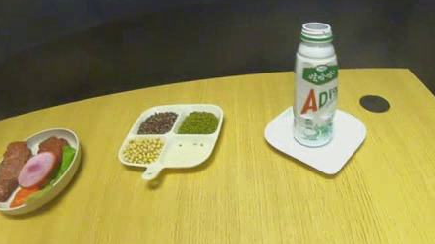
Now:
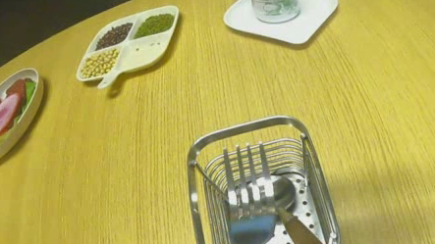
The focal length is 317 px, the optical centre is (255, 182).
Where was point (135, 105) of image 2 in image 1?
[174, 202]
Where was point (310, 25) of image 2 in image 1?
[341, 156]
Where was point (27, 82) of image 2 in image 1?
[64, 145]
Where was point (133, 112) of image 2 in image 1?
[172, 208]
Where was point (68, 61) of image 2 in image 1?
[107, 133]
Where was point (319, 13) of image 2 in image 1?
[350, 143]
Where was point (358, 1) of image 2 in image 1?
[382, 130]
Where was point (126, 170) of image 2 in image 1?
out of view
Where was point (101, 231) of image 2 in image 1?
out of view
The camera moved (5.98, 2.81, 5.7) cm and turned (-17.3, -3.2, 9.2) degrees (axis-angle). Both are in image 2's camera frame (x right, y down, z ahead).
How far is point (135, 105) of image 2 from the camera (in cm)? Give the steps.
In image 1: (174, 202)
Lens distortion: too large to triangulate
Depth by eye ~ 36.1 cm
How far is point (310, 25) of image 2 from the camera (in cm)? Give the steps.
In image 1: (341, 156)
Lens distortion: too large to triangulate
Depth by eye ~ 35.0 cm
